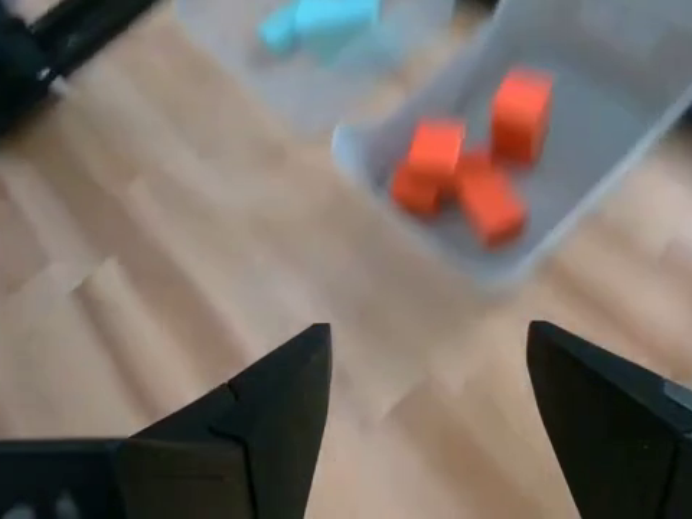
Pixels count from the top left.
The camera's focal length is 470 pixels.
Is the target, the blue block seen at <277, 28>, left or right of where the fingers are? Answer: Left!
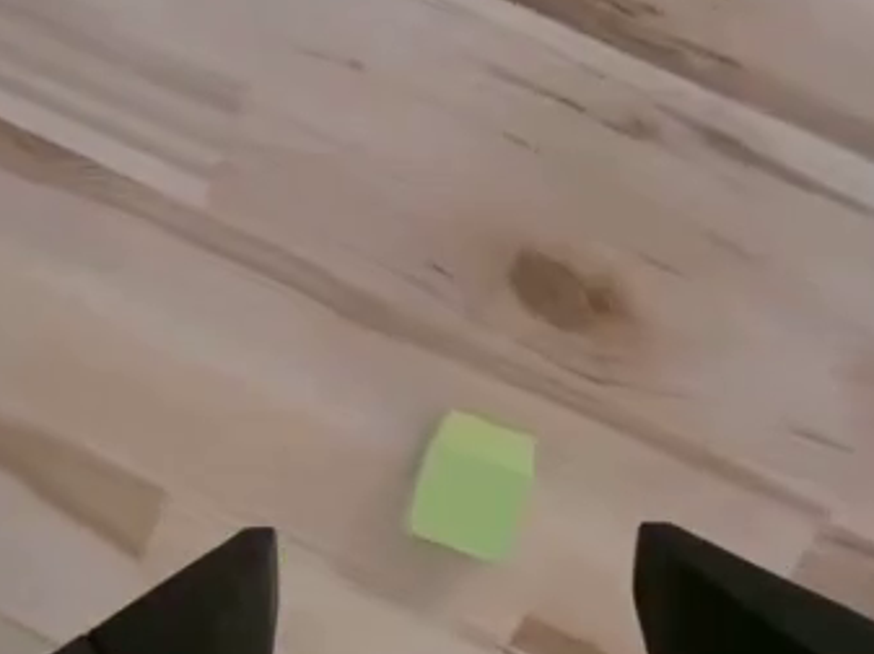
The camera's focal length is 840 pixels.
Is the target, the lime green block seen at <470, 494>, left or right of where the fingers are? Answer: Right!
